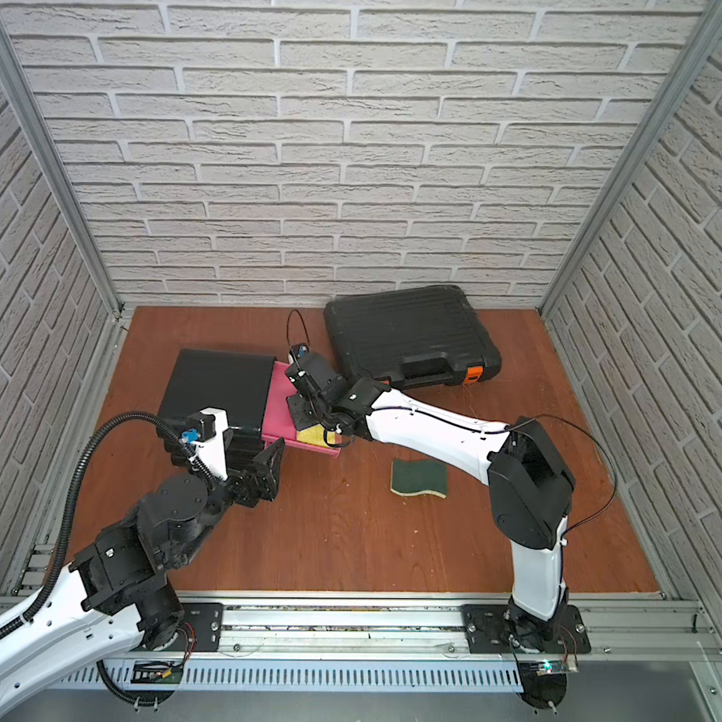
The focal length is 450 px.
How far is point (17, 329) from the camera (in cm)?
85.2
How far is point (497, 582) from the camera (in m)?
0.813
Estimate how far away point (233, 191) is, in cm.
101.2
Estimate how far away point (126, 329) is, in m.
1.201
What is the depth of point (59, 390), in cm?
101.0
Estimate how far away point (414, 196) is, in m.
1.031
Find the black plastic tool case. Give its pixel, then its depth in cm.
(422, 336), 107.6 cm
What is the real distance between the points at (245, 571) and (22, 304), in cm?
65.5
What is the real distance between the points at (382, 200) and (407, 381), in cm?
41.9
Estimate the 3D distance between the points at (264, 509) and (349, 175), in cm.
72.5
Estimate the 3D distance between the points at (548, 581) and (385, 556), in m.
0.312
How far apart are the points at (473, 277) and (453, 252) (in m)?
0.110
